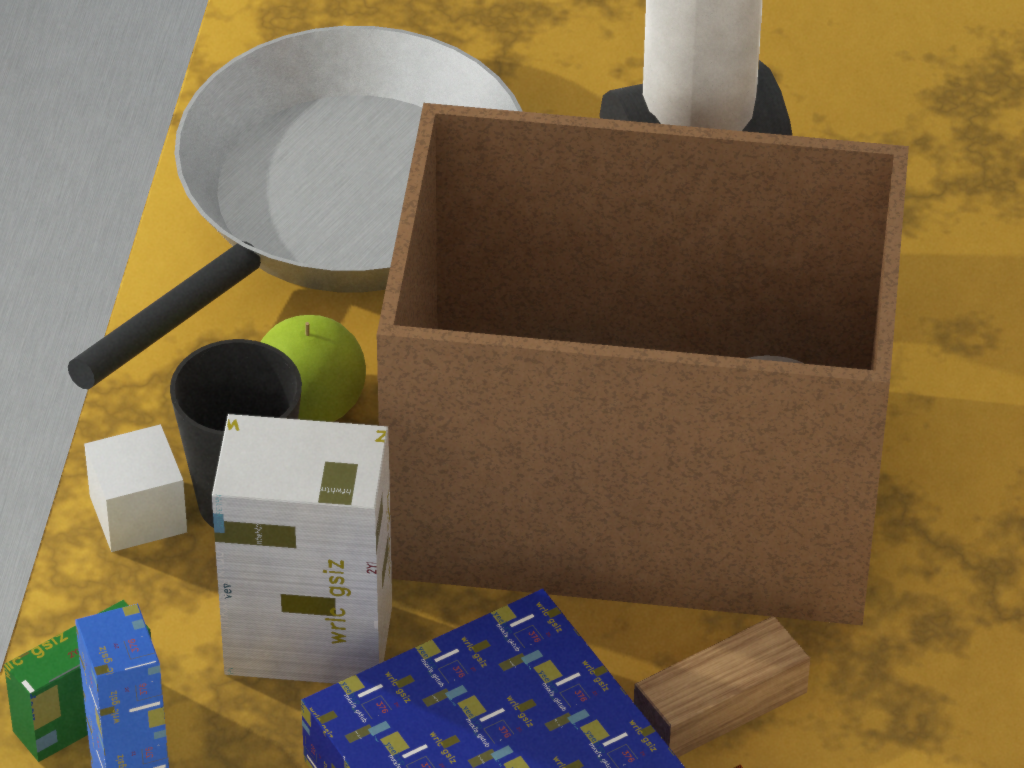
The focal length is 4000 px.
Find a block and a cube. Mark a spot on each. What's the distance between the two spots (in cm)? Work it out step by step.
Block: at (724, 686), depth ≈ 239.6 cm
Cube: at (136, 488), depth ≈ 248.1 cm
Difference across the image ≈ 37.9 cm
Depth difference = 248.1 − 239.6 = 8.5 cm
Total distance = √(difference across the image² + depth difference²) = √(37.9² + 8.5²) = 38.8 cm
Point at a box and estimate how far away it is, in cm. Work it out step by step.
Position in the image: (303, 548)
Opposite edges: (216, 550), (390, 546)
Size in the image = √((390 − 216)² + (550 − 546)²) = 174 px
Real size ≈ 10.9 cm
Distance = focal length × real size / size in the image = 4000 × 10.9 / 174 = 250.6 cm
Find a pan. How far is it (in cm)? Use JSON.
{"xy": [303, 166], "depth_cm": 274.5}
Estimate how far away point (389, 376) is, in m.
2.362
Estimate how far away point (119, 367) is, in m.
2.543
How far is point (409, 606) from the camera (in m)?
2.483
